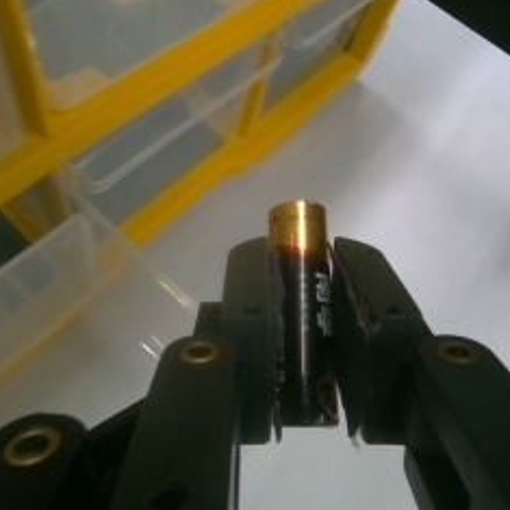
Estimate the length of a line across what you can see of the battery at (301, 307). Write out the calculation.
Physical size ≈ 4.5 cm
Endpoints: (295, 203), (308, 424)
Apparent size = √((308 - 295)² + (424 - 203)²) = 221 px
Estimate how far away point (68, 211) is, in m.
0.171
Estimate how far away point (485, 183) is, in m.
0.342
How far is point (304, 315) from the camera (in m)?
0.087
